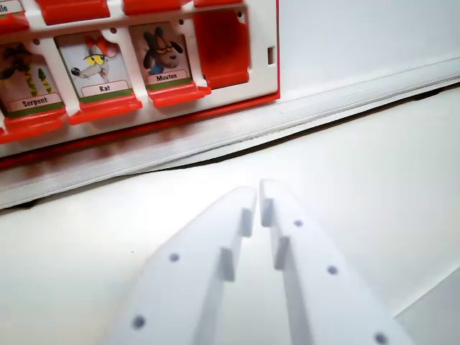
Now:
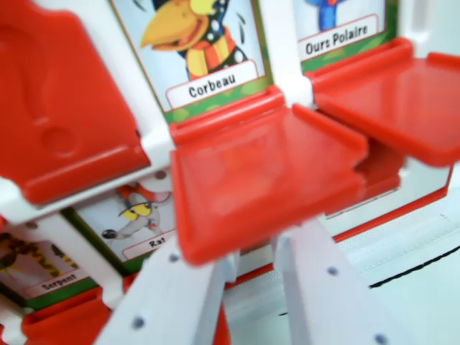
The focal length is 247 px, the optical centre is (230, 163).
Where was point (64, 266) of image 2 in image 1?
[41, 89]
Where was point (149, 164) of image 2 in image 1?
[109, 16]
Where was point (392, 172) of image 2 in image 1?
[244, 68]
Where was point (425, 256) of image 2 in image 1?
[272, 138]
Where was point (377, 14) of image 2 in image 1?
out of view
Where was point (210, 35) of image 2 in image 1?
out of view
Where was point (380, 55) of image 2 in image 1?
out of view
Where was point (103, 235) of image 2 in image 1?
[71, 71]
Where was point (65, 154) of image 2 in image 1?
out of view
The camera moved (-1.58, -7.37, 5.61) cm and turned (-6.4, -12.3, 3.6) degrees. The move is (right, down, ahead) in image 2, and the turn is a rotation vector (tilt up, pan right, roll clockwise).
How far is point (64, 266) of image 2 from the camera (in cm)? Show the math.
In image 1: (41, 89)
Lens distortion: small
Without the rotation = (41, 89) rotated by (6.4, 12.3, -3.6) degrees = (105, 79)
Parallax in y = 79 - 266 = -187 px
Pixels from centre = 79 - 163 = -84 px
Depth = (focal length * move down - pixels from centre * move ahead) / parallax = (247 * (-7.37) - (-84) * 5.61) / (-187) = (-1820.39 - (-471.24)) / (-187) = -1349.15 / (-187) = 7.2 cm
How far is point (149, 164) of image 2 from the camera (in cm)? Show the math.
In image 1: (109, 16)
Lens distortion: small
Without the rotation = (109, 16) rotated by (6.4, 12.3, -3.6) degrees = (154, -3)
Parallax in y = -3 - 164 = -167 px
Pixels from centre = -3 - 163 = -166 px
Depth = (focal length * move down - pixels from centre * move ahead) / parallax = (247 * (-7.37) - (-166) * 5.61) / (-167) = (-1820.39 - (-931.26)) / (-167) = -889.13 / (-167) = 5.3 cm
